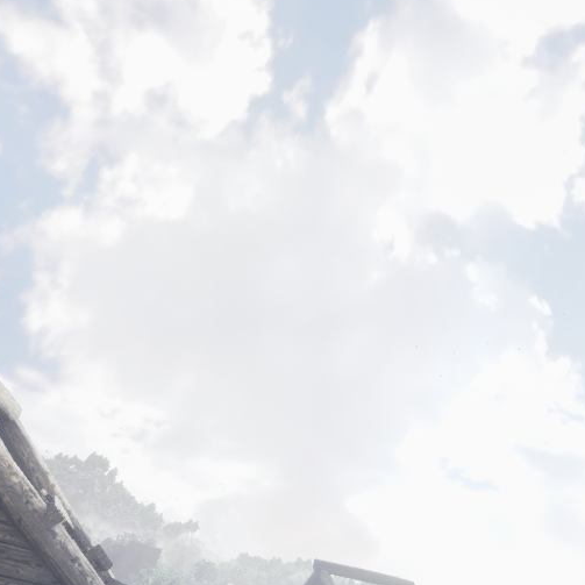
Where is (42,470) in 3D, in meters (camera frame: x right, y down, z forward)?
(-5.58, 4.09, 8.67)

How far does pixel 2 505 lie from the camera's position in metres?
4.65

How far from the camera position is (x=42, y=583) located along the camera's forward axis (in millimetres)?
4437

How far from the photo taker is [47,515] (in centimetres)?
468

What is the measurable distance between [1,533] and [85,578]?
1.12 metres

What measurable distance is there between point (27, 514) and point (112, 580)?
7.65 ft

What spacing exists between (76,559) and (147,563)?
51.9 meters

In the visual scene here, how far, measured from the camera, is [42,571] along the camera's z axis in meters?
4.49

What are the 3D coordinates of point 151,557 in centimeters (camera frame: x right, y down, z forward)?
(-1688, 3284, 4510)

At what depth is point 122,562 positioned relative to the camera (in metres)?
43.5

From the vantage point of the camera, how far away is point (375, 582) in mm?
15160

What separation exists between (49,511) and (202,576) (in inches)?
3055

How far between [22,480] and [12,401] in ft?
15.0

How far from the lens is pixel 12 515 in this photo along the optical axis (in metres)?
4.62

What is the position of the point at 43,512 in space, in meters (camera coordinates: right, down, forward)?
(-3.07, 2.79, 4.76)

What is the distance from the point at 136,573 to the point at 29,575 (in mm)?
51602

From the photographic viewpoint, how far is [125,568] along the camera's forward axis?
43.3 meters

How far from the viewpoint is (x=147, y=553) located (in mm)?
45128
